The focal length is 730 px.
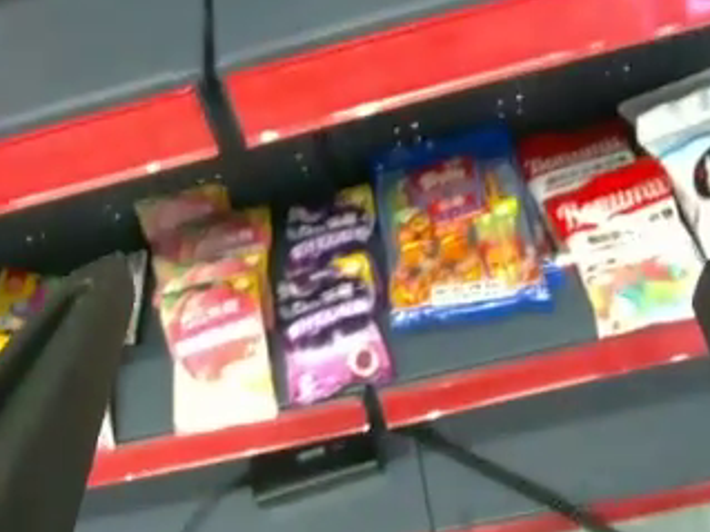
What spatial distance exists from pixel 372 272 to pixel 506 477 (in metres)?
0.421

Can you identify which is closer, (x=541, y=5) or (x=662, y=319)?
(x=541, y=5)

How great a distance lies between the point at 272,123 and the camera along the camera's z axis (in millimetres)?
409

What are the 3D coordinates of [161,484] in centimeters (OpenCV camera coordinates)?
(-30.4, 34.4, 112.9)

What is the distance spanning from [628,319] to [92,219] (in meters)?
0.625

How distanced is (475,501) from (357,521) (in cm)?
17.2

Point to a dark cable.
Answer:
(602, 530)

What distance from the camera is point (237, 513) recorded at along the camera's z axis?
107.9cm

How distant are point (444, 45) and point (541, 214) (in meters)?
0.410

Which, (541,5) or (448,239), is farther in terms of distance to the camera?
(448,239)

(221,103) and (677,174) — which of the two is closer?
(221,103)

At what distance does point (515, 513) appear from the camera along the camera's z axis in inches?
39.24

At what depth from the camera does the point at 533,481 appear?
101.6cm

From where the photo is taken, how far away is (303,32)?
0.395m

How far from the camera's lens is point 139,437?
0.763m

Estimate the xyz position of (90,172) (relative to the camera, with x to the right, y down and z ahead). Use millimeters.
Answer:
(-154, -53, 430)

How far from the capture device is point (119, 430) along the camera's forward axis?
2.532 feet

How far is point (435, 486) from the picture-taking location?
3.407ft
